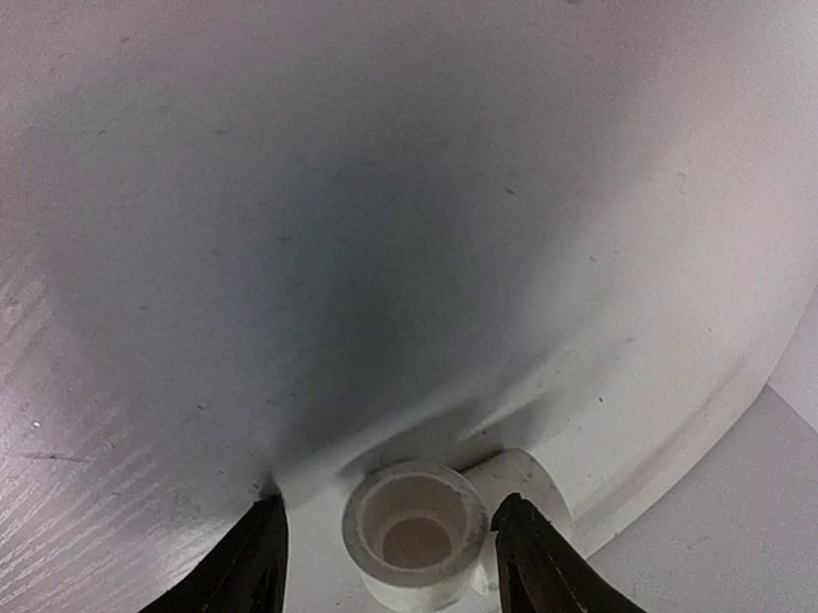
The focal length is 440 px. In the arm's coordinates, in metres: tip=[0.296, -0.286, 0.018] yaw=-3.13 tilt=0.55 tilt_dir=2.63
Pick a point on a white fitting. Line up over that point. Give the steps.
White fitting: pixel (412, 530)
Spot straight below the gripper: (399, 518)
Offset right in the image ≈ 0.001 m
Offset up in the image ≈ -0.001 m
Image right, in the arm's axes = (cos(yaw), sin(yaw)) = (cos(-3.13), sin(-3.13)) = (-1.000, -0.012)
Image up, in the arm's axes = (-sin(yaw), cos(yaw)) = (0.012, -1.000)
Move = offset right * image right + offset up * image up = 0.001 * (-1.000, -0.012) + (-0.001) * (0.012, -1.000) = (-0.001, 0.001) m
Target = tip + move = (0.296, -0.286) + (-0.001, 0.001) = (0.295, -0.285) m
Length of the move = sqrt((-0.001)^2 + 0.001^2) = 0.001 m
Lined up already (within 0.02 m)? 0.001 < 0.02, so yes
